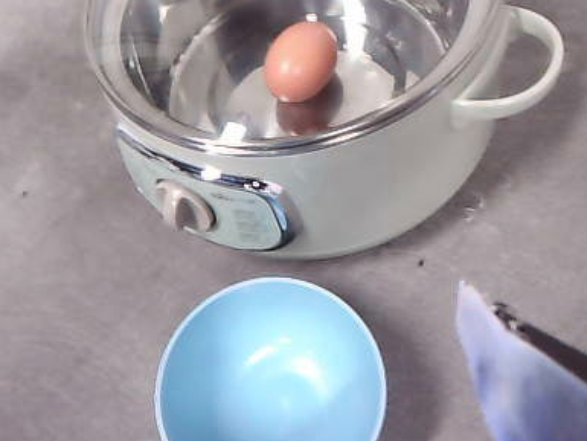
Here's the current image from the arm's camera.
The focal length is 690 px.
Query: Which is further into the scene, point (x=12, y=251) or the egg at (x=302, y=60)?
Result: Point (x=12, y=251)
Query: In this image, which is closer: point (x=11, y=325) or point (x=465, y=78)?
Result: Point (x=465, y=78)
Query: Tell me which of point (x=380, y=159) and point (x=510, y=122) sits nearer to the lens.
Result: Point (x=380, y=159)
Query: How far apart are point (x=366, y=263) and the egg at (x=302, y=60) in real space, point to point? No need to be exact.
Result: 14 cm
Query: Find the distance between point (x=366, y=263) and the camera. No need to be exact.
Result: 45 cm
